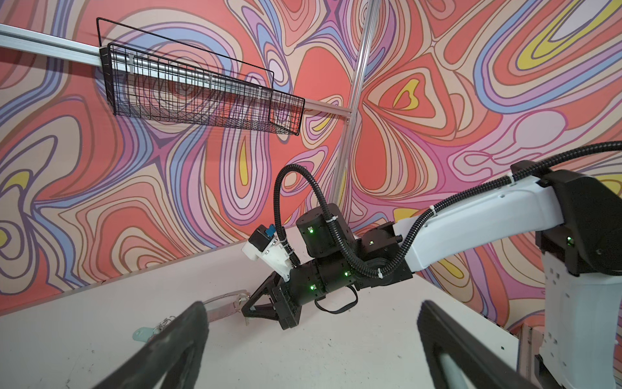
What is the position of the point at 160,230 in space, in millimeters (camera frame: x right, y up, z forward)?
(-412, -99, 587)

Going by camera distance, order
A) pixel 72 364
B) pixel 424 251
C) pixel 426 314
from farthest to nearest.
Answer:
pixel 72 364, pixel 424 251, pixel 426 314

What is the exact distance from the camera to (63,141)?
422 mm

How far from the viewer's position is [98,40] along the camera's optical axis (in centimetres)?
40.8

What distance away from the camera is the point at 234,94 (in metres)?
0.607

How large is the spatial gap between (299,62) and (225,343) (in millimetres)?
752

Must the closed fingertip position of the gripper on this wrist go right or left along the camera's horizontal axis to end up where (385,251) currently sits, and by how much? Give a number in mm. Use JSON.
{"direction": "right", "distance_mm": 103}

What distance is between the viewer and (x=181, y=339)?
7.7 cm

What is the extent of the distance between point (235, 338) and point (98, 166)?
448mm

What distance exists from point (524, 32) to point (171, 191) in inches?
38.80

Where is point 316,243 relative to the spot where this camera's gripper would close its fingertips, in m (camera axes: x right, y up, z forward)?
(0.006, -0.025, 0.241)

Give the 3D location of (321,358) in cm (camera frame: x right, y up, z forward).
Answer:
(1.7, -31.2, 43.6)

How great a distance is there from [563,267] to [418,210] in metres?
0.514

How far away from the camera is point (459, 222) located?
0.945ft

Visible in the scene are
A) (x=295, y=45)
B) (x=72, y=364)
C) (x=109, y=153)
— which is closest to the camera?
(x=72, y=364)

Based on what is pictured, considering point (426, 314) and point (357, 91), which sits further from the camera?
point (357, 91)

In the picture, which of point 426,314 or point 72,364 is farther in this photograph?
point 72,364

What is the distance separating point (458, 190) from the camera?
68.9 centimetres

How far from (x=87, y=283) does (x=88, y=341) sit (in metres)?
0.178

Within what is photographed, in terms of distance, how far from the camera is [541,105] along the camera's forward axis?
0.541 m

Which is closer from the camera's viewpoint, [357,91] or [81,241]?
[81,241]

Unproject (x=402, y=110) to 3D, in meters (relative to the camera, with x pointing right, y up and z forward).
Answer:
(0.325, 0.276, 0.791)

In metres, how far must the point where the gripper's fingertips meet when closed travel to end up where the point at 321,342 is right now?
0.449

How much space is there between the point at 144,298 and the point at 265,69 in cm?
60.8

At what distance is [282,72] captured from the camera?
69.1cm

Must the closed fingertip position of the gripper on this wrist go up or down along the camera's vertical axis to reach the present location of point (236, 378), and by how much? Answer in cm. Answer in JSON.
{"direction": "down", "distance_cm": 25.4}

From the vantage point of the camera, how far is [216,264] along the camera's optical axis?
624mm
